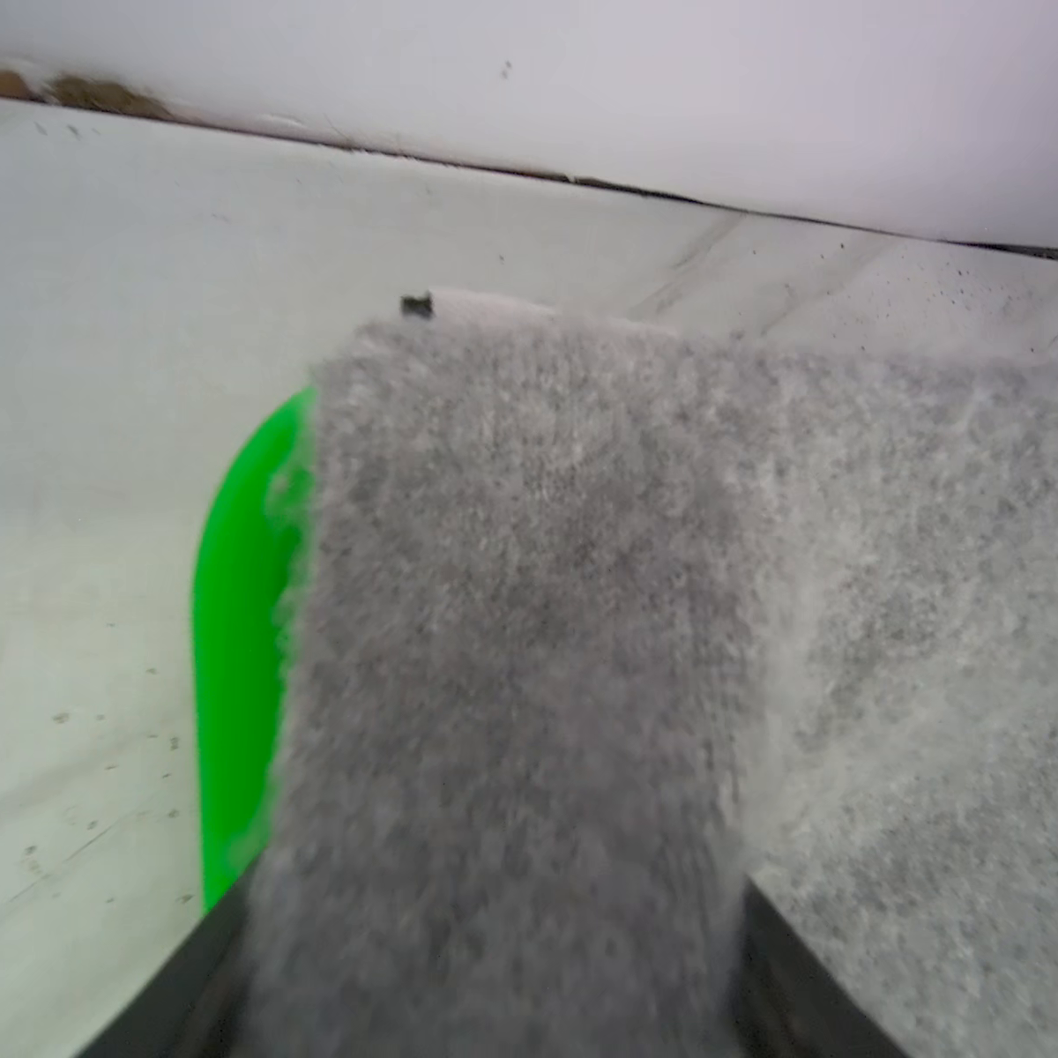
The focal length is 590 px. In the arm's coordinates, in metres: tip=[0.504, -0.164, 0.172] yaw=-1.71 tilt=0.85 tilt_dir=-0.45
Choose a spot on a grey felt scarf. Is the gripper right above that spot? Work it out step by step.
Grey felt scarf: pixel (833, 614)
Spot straight below the gripper: (380, 785)
Offset right in the picture ≈ 0.047 m
Offset up in the picture ≈ 0.035 m
Picture right, in the arm's axes = (cos(yaw), sin(yaw)) = (cos(-1.71), sin(-1.71)) = (-0.139, -0.990)
Picture up, in the arm's axes = (-sin(yaw), cos(yaw)) = (0.990, -0.139)
Move = offset right × picture right + offset up × picture up = 0.047 × (-0.139, -0.990) + 0.035 × (0.990, -0.139) = (0.028, -0.051) m
Goal = tip + move = (0.504, -0.164) + (0.028, -0.051) = (0.532, -0.215) m
Length of the move = √(0.028² + (-0.051)²) = 0.058 m
Lined up (within 0.02 m)? 0.058 ≥ 0.02, so no
